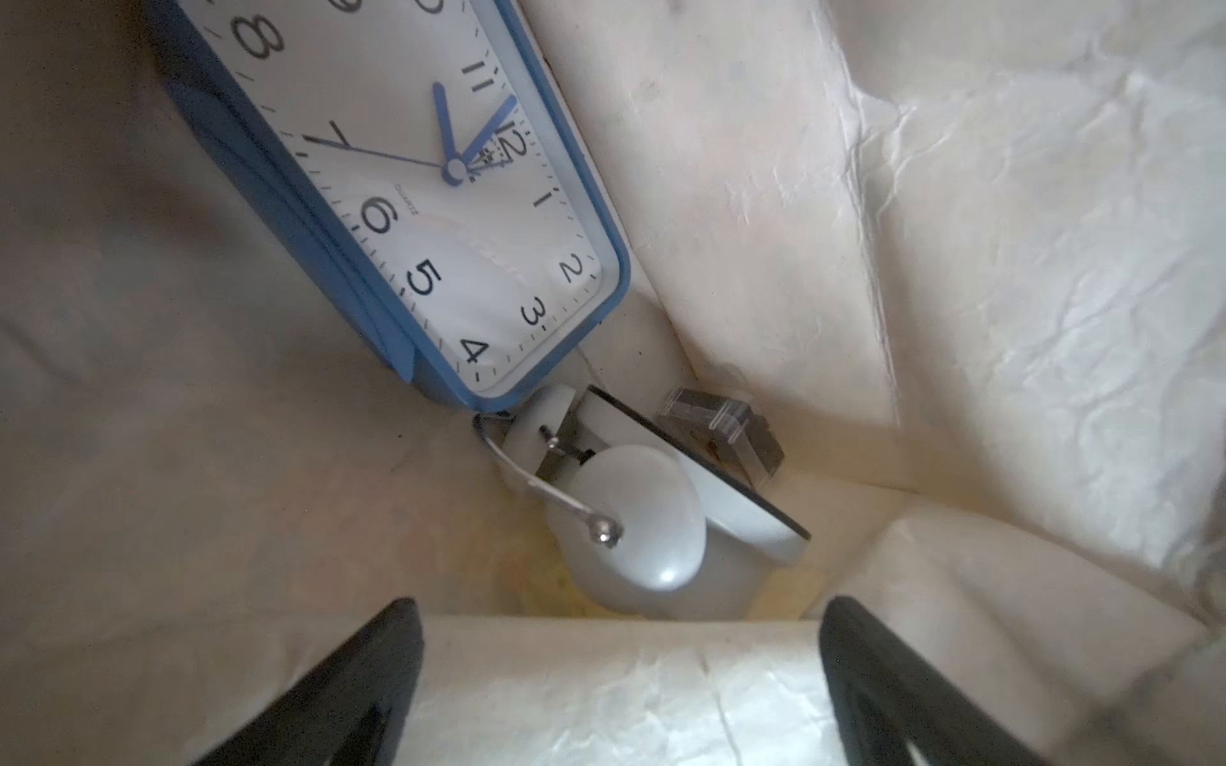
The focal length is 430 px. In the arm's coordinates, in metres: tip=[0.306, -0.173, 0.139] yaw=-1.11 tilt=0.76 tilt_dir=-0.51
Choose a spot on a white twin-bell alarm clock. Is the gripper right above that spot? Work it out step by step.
White twin-bell alarm clock: pixel (637, 524)
Going straight down, the gripper lands at: (455, 488)
Gap right in the image ≈ 0.025 m
Gap up in the image ≈ 0.006 m, ignoring height (the point only appears below the landing spot because of the viewpoint)
Image right, in the arm's axes = (cos(yaw), sin(yaw)) = (cos(-1.11), sin(-1.11)) = (0.445, -0.896)
Image up, in the arm's axes = (-sin(yaw), cos(yaw)) = (0.896, 0.445)
Move = gap right · image right + gap up · image up = 0.025 · (0.445, -0.896) + 0.006 · (0.896, 0.445) = (0.017, -0.020) m
Goal = tip + move = (0.306, -0.173) + (0.017, -0.020) = (0.323, -0.193) m
Length of the move = √(0.017² + (-0.020)²) = 0.026 m
Lined up (within 0.02 m)? 0.026 ≥ 0.02, so no
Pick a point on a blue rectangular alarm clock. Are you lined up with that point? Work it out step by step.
Blue rectangular alarm clock: pixel (424, 200)
Going straight down, the gripper lands at: (455, 488)
Gap right in the image ≈ -0.016 m
Gap up in the image ≈ 0.105 m
Image right, in the arm's axes = (cos(yaw), sin(yaw)) = (cos(-1.11), sin(-1.11)) = (0.445, -0.896)
Image up, in the arm's axes = (-sin(yaw), cos(yaw)) = (0.896, 0.445)
Move = gap right · image right + gap up · image up = -0.016 · (0.445, -0.896) + 0.105 · (0.896, 0.445) = (0.087, 0.061) m
Goal = tip + move = (0.306, -0.173) + (0.087, 0.061) = (0.393, -0.112) m
Length of the move = √(0.087² + 0.061²) = 0.106 m
Lined up (within 0.02 m)? 0.106 ≥ 0.02, so no
